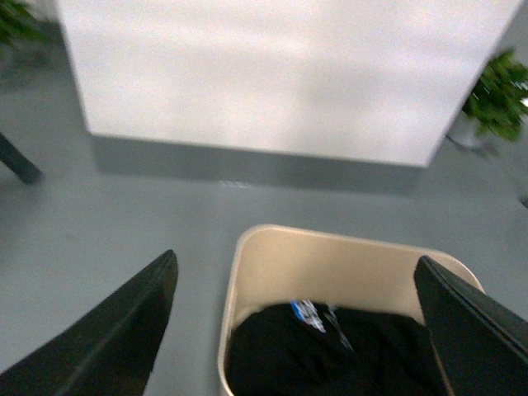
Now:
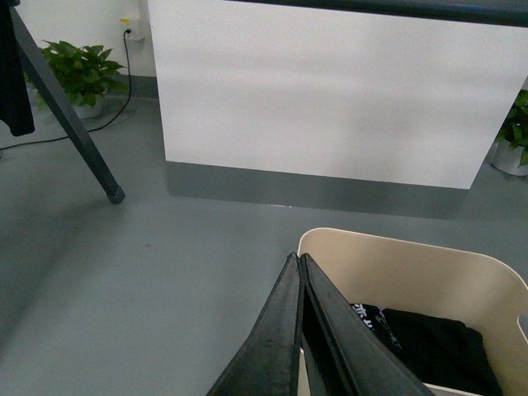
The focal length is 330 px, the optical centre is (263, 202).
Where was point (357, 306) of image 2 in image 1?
[308, 305]
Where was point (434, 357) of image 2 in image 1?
[384, 358]
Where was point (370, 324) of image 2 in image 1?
[321, 325]
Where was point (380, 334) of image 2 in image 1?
[332, 337]
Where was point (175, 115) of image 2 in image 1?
[95, 79]
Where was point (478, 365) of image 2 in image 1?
[427, 365]
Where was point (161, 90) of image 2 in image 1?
[73, 42]
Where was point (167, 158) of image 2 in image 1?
[92, 130]
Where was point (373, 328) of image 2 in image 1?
[324, 330]
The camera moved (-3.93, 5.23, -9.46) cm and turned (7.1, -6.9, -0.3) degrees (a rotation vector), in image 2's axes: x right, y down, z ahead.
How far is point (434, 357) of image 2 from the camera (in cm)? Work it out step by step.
Same point in image 1: (384, 358)
Lens distortion: small
Without the rotation = (384, 358) rotated by (-7.1, 6.9, 0.3) degrees = (441, 423)
Disparity in y = 423 - 357 = 66 px
Pixels from centre = 423 - 202 = 221 px
Depth = (focal length × move down - pixels from centre × move ahead) / disparity = (330 × 5.23 - 221 × (-9.46)) / 66 = (1725.9 - (-2090.66)) / 66 = 3816.56 / 66 = 57.8 cm
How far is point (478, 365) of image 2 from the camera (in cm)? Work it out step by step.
Same point in image 1: (427, 365)
Lens distortion: small
Without the rotation = (427, 365) rotated by (-7.1, 6.9, 0.3) degrees = (495, 436)
Disparity in y = 436 - 365 = 71 px
Pixels from centre = 436 - 202 = 234 px
Depth = (focal length × move down - pixels from centre × move ahead) / disparity = (330 × 5.23 - 234 × (-9.46)) / 71 = (1725.9 - (-2213.64)) / 71 = 3939.54 / 71 = 55.5 cm
